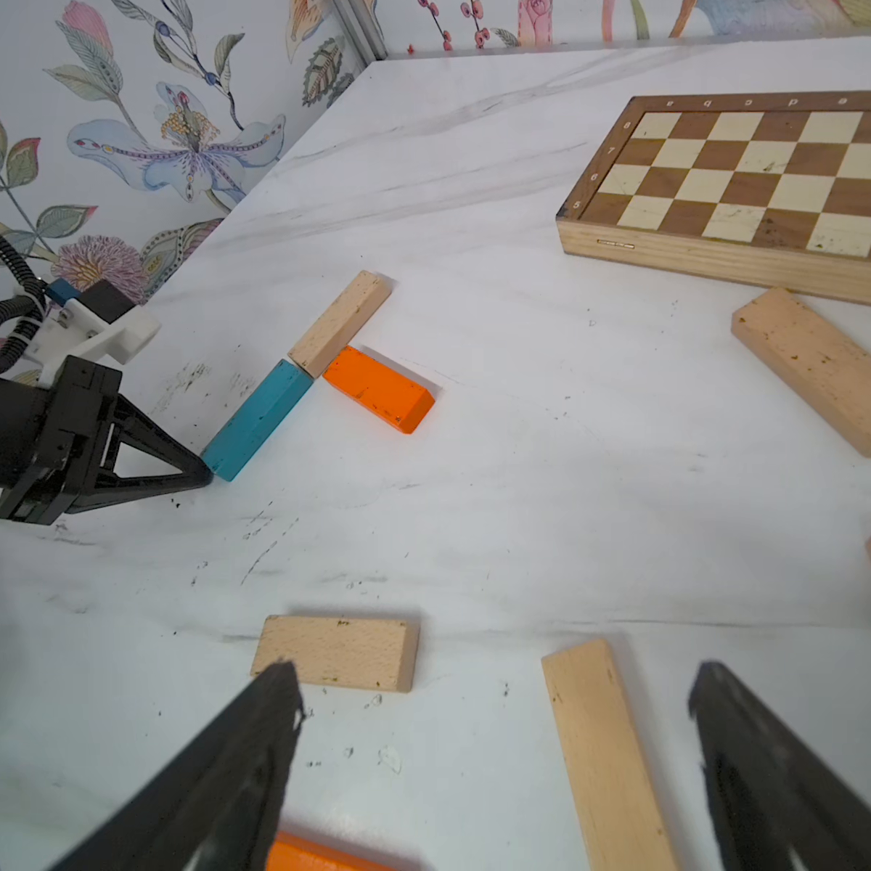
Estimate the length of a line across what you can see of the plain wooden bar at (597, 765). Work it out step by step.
Actual span ≈ 2.9 cm
Opposite edges: (568, 775), (642, 752)
Apparent span = √((642 - 568)² + (775 - 752)²) = 77 px
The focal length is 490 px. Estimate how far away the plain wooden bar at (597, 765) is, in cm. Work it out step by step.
Distance from the camera = focal length × actual span / apparent span = 490 × 2.9 / 77 = 18.5 cm
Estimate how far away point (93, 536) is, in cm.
37.6
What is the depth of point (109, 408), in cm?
27.7
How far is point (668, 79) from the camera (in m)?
0.407
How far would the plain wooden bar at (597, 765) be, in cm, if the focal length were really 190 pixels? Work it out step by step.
Distance from the camera = focal length × actual span / apparent span = 190 × 2.9 / 77 = 7.2 cm
